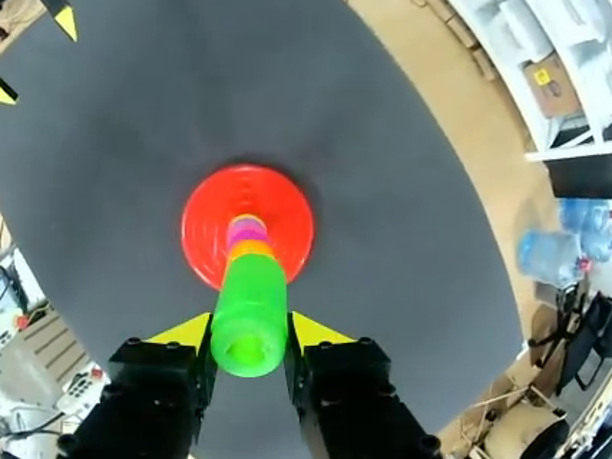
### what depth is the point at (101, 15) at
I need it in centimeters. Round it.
31 cm.

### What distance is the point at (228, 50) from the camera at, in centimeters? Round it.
37 cm.

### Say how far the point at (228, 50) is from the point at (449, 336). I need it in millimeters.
589 mm.

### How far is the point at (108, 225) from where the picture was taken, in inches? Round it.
14 in.

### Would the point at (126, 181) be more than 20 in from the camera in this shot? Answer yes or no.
No.

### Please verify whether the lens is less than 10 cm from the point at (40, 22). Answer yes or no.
No.

